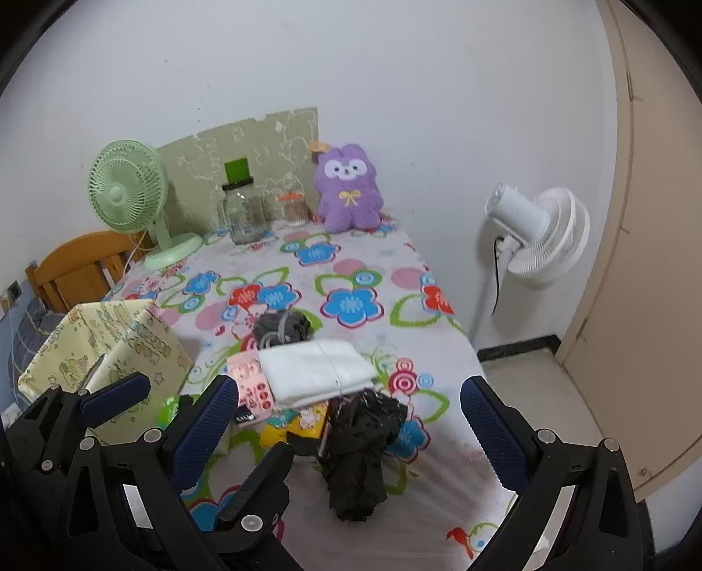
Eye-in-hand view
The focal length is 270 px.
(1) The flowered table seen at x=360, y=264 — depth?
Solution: ~44.1 cm
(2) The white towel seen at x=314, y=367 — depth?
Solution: ~21.6 cm
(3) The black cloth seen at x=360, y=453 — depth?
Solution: ~15.8 cm
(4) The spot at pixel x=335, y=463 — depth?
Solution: ~16.7 cm
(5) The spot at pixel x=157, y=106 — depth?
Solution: ~44.0 cm
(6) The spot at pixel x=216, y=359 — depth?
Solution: ~28.8 cm
